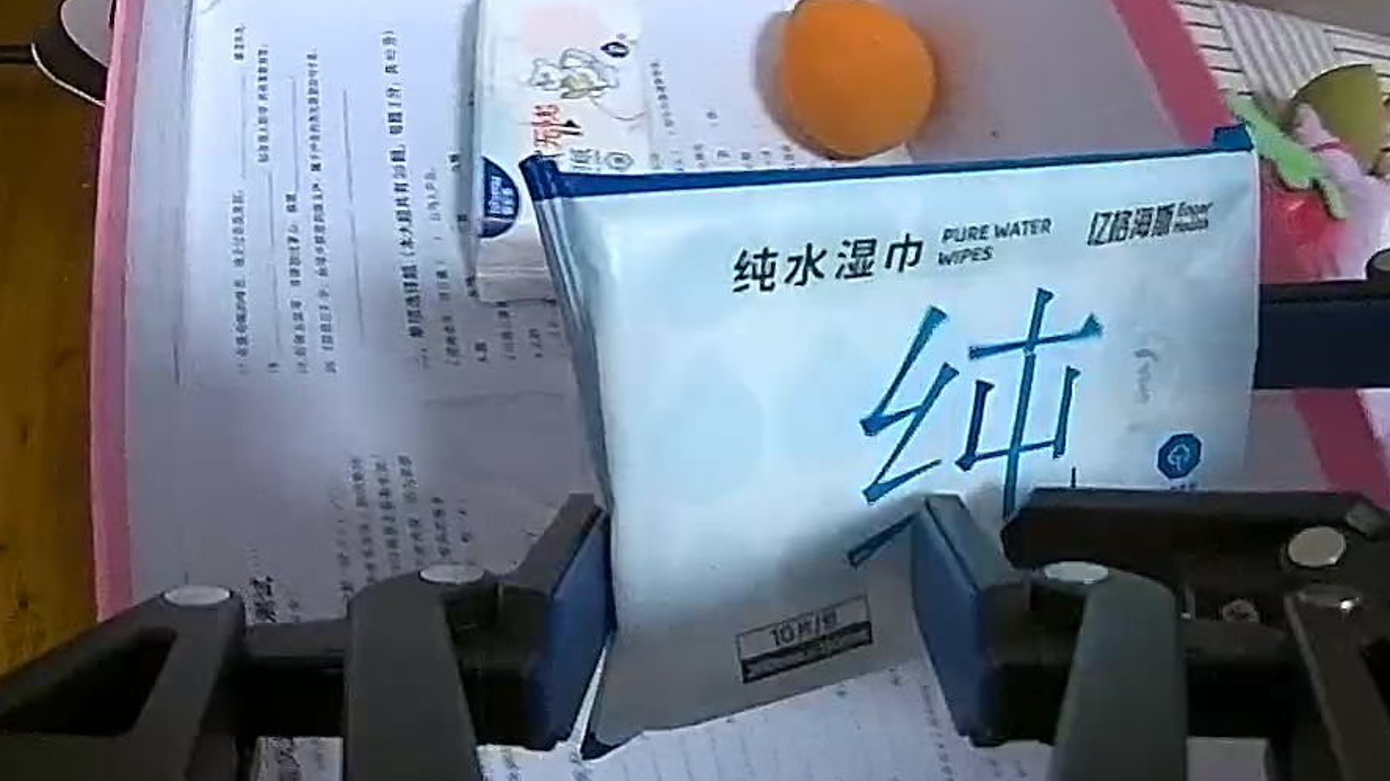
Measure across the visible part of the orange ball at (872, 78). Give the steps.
Actual span ≈ 4.2 cm
Edge pixels: (776, 69), (934, 84)
Span in the image = √((934 - 776)² + (84 - 69)²) = 159 px
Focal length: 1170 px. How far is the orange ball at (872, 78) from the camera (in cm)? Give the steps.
Distance = focal length × actual span / span in the image = 1170 × 4.2 / 159 = 30.9 cm
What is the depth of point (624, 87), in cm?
28.5
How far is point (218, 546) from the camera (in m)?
0.21
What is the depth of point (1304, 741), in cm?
7.7
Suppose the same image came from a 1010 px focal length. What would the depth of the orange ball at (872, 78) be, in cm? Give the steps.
Distance = focal length × actual span / span in the image = 1010 × 4.2 / 159 = 26.7 cm
